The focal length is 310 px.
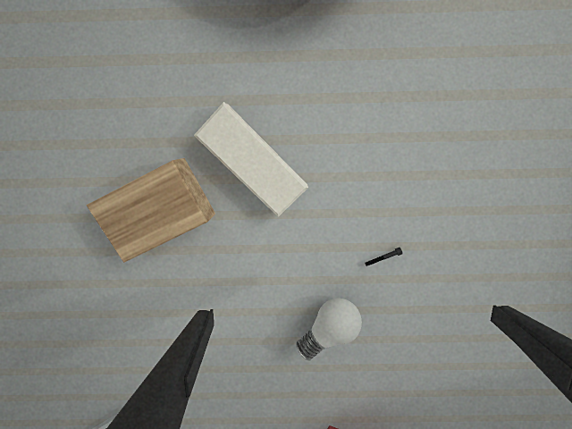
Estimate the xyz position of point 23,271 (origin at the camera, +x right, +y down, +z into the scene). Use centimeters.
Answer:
(-16.6, 3.6, 19.7)

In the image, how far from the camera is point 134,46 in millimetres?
165

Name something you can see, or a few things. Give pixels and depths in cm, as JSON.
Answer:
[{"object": "block", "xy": [250, 159], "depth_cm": 16.4}, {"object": "bolt", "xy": [385, 256], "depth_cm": 18.9}, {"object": "bulb", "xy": [331, 328], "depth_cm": 17.7}]

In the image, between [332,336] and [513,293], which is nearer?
[332,336]

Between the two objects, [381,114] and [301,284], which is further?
[301,284]

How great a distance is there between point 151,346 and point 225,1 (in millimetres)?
212

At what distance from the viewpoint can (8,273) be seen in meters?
0.197

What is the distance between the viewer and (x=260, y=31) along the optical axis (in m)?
0.163

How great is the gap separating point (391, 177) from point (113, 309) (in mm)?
193

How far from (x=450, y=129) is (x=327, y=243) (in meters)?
0.095

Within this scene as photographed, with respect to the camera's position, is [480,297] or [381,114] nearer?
[381,114]

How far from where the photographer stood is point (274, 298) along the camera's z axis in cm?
20.0

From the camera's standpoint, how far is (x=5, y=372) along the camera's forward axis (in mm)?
215

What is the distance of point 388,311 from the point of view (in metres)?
0.202

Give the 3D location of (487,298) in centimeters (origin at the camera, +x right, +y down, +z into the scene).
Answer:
(12.9, 5.4, 19.9)

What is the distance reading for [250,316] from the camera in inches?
8.00

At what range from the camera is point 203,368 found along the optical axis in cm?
21.3

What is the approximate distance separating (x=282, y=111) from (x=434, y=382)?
0.675 feet
